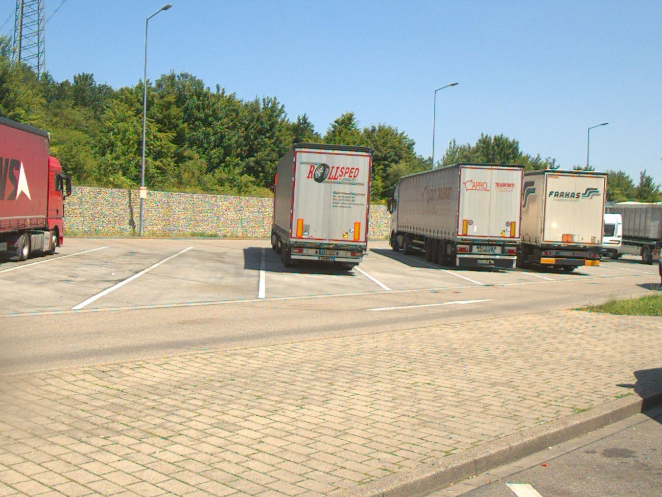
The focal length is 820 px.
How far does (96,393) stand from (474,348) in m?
5.06

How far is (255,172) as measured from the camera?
196 ft

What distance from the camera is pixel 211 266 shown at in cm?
2753

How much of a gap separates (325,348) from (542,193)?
2545 centimetres

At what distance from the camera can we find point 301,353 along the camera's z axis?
937 cm

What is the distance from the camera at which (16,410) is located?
6.07 m

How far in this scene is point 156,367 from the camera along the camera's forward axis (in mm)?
7949

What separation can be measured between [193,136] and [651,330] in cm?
4584

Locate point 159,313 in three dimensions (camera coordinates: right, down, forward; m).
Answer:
(-3.12, 1.12, 14.79)

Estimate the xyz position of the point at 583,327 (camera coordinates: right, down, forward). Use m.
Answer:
(3.84, 1.14, 12.86)

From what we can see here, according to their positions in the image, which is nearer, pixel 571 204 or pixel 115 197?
pixel 571 204

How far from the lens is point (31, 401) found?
21.0 ft

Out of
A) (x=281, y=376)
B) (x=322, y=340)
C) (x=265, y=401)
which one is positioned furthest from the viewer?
(x=322, y=340)

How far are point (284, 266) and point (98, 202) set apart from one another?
20490 mm

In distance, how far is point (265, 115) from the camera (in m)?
61.2

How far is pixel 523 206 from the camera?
32483 millimetres

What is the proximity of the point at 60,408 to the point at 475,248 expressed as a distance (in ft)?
90.9

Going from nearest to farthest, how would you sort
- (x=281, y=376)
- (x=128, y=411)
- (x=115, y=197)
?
(x=128, y=411), (x=281, y=376), (x=115, y=197)

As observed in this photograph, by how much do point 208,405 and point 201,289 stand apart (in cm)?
1349

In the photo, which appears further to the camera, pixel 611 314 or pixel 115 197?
pixel 115 197

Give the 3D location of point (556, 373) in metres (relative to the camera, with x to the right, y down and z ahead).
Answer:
(2.34, 1.24, 8.78)

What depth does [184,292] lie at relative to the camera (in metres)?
19.2
